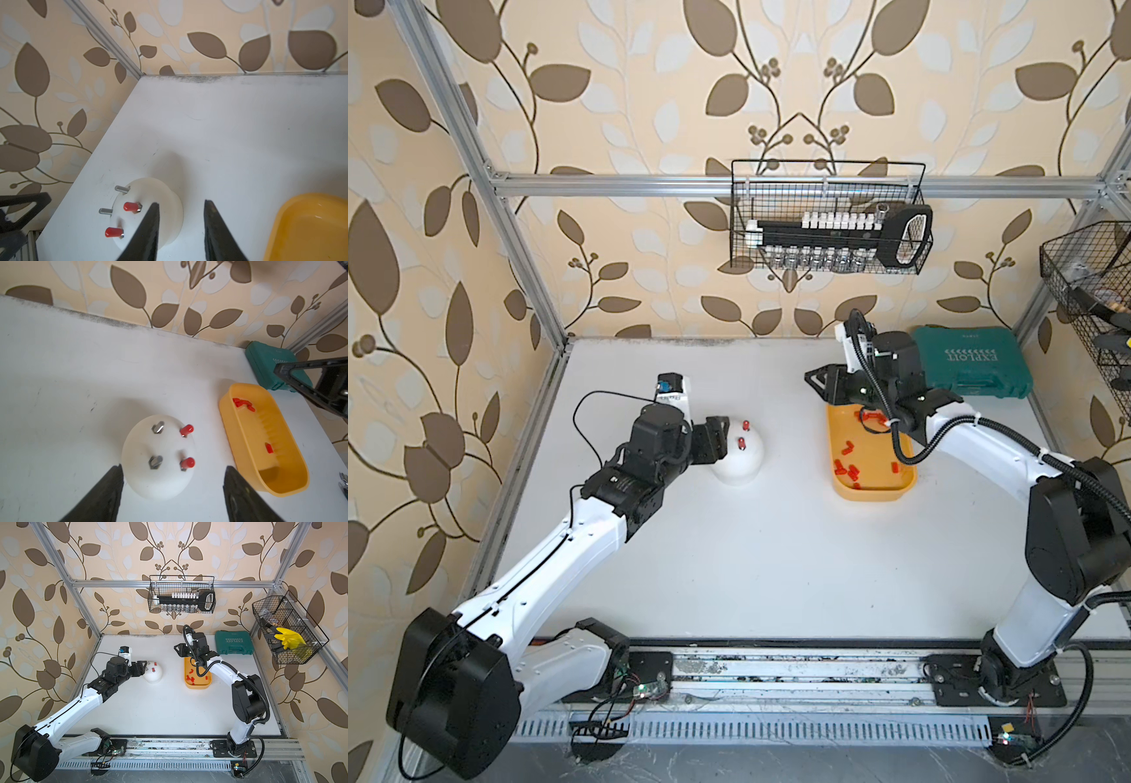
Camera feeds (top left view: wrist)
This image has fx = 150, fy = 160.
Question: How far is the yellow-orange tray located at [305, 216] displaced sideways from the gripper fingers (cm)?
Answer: About 17.9 centimeters right, I think.

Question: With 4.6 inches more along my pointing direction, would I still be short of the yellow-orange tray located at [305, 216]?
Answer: Nope.

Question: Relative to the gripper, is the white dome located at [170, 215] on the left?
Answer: Yep.

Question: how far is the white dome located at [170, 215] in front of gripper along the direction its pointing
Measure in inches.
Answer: Approx. 3.9 inches.

